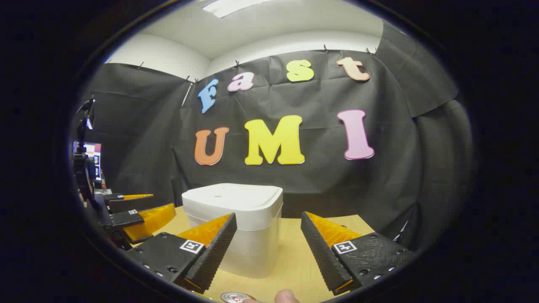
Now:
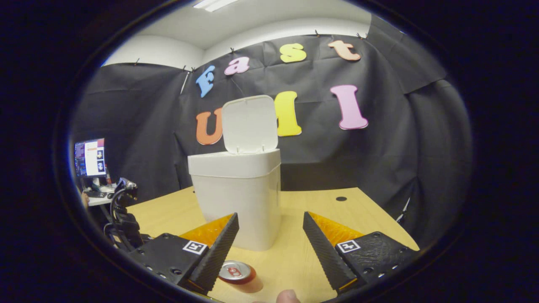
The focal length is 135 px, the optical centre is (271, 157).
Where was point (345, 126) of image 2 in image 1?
[351, 156]
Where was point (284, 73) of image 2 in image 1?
[290, 94]
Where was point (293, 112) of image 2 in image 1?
[297, 139]
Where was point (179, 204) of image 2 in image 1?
[174, 226]
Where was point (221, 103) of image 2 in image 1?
[222, 122]
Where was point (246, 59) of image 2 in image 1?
[251, 75]
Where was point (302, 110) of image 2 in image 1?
[307, 137]
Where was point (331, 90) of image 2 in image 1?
[338, 115]
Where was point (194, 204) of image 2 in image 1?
[190, 227]
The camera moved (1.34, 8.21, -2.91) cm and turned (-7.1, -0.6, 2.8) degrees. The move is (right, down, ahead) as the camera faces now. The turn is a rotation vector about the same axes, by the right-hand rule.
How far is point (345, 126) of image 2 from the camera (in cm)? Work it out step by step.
Match in image 1: (351, 156)
Lens distortion: too large to triangulate
Depth ≈ 60.9 cm
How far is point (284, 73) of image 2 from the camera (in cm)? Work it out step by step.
Match in image 1: (290, 94)
Lens distortion: too large to triangulate
Depth ≈ 71.3 cm
